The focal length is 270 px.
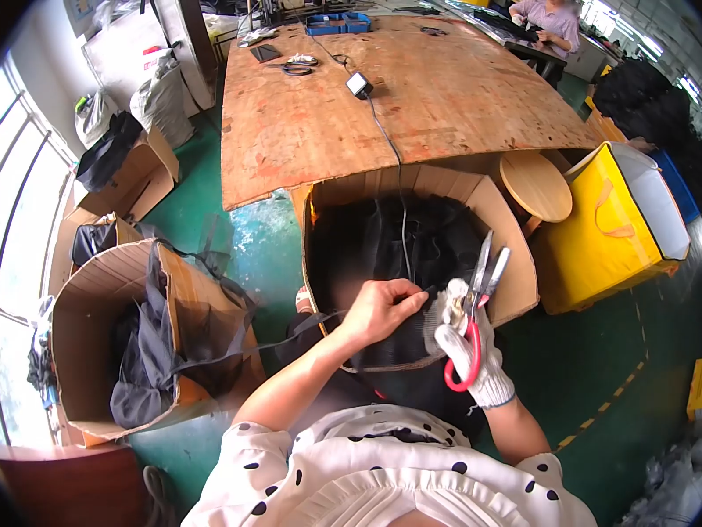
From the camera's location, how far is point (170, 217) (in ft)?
4.153

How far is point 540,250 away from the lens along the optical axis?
93.2 cm

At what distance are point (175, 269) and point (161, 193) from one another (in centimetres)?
116.1

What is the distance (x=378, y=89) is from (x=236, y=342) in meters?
0.673

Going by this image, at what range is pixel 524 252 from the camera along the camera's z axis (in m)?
0.590

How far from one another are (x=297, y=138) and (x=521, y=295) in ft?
2.163

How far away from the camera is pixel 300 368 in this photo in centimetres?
31.5

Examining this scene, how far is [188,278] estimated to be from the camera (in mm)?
631

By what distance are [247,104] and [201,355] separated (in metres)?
0.609

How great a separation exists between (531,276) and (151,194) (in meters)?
1.980

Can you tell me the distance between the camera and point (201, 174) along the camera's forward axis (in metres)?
1.504

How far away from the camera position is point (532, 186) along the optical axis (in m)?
0.662

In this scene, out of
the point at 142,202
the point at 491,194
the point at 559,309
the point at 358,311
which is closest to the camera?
the point at 358,311

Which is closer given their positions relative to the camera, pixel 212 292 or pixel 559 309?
pixel 212 292

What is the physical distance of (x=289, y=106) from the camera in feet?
1.865

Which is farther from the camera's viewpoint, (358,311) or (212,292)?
(212,292)

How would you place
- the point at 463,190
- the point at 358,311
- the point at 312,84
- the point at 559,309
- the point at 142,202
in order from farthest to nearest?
the point at 142,202, the point at 559,309, the point at 463,190, the point at 312,84, the point at 358,311

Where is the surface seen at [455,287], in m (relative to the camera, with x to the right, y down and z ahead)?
(0.140, 0.032, 0.343)

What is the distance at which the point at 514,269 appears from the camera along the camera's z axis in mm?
641

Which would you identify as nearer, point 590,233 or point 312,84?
point 312,84

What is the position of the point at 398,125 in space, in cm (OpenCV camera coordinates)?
(10.2, -30.5, 53.9)

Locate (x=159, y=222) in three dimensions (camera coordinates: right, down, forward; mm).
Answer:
(-1092, -239, 1245)

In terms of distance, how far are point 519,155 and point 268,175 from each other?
29.77 inches
